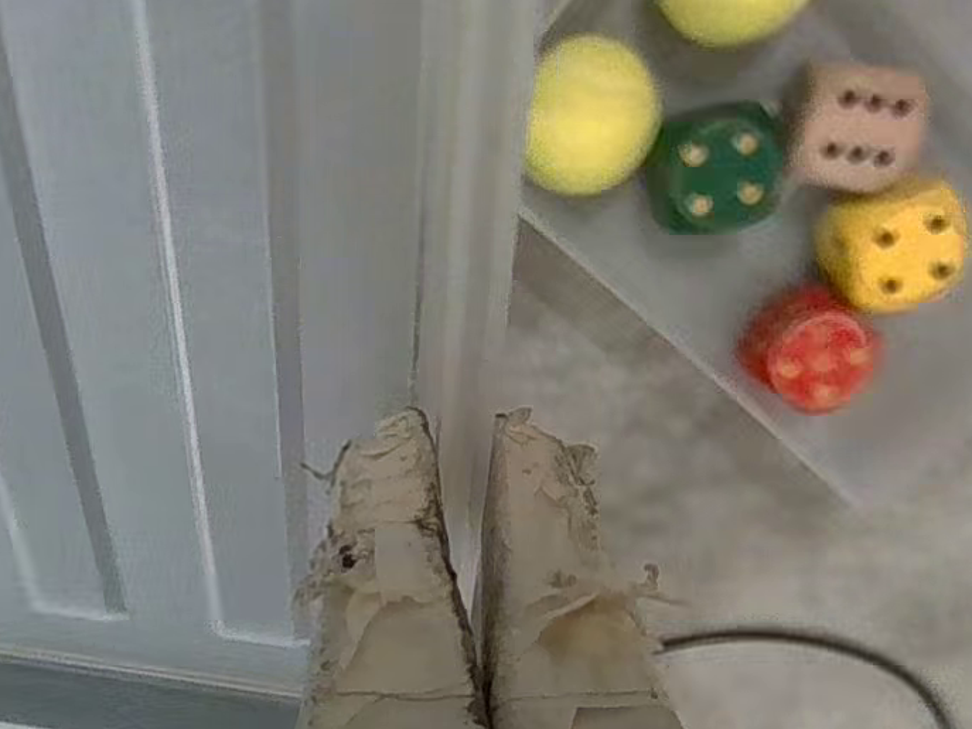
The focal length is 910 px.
| the dark green die @ (x=718, y=167) - width | 0.06 metres |
| object width the beige die @ (x=855, y=129) | 0.06 metres |
| camera depth of the yellow die @ (x=893, y=247) | 0.40 metres |
